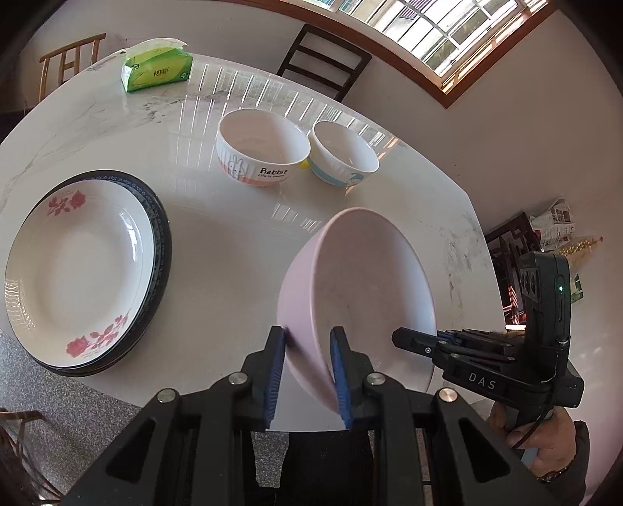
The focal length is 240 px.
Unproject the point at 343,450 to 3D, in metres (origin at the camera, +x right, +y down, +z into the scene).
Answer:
(0.059, 0.295, 0.303)

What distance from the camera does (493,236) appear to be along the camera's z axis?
1813 mm

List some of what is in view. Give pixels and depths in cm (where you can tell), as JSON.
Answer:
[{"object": "table", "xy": [218, 241], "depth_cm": 23.4}, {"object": "green tissue pack", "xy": [156, 70]}, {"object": "pink-banded Rabbit bowl", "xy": [261, 148], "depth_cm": 29.7}]

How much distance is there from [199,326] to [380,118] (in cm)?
130.7

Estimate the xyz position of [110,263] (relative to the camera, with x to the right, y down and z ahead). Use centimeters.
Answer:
(-17.8, -0.5, 16.2)

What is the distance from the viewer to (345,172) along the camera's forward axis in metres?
0.30

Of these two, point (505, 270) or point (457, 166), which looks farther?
point (505, 270)

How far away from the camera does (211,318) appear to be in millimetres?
201

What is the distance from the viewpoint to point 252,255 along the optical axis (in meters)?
0.25

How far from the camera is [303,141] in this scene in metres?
0.27

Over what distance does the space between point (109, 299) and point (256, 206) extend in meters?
0.19

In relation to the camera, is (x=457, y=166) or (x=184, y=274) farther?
(x=457, y=166)

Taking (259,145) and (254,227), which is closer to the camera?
(254,227)

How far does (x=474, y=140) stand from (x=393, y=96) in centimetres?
61.8

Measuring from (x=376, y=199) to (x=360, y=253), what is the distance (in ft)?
0.82

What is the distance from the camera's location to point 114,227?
0.17 m

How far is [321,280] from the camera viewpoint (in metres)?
0.18

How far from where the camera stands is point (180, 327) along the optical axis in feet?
0.60
